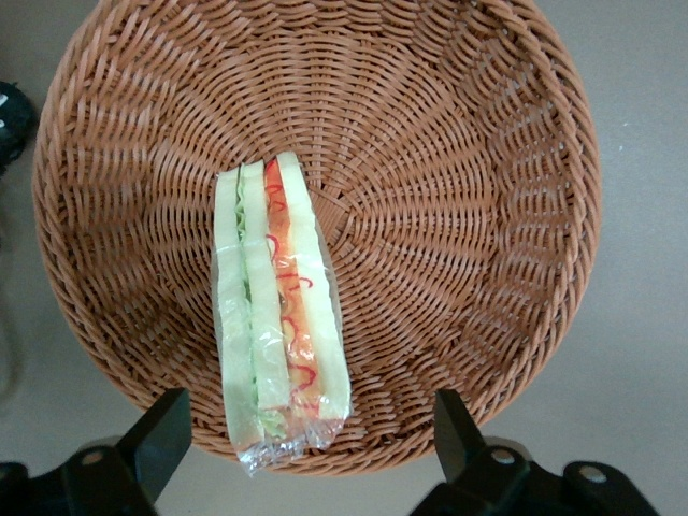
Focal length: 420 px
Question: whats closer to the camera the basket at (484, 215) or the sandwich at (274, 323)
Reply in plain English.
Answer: Comparing how far the basket at (484, 215) and the sandwich at (274, 323) are from the camera, the nearer is the sandwich.

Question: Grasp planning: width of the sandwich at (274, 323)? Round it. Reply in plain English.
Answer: To fit around the sandwich at (274, 323), the fingers should spread 5cm.

